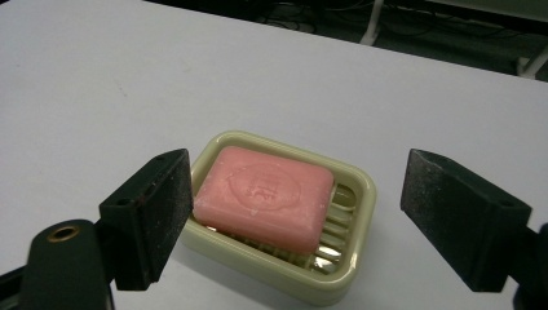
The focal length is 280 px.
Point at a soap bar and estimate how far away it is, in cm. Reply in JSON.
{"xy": [263, 196], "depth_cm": 16.4}
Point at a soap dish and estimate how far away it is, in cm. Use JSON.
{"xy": [314, 275], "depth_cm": 14.9}
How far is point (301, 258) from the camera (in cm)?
16.5
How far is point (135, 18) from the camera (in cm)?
38.9
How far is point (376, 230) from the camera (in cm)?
19.6
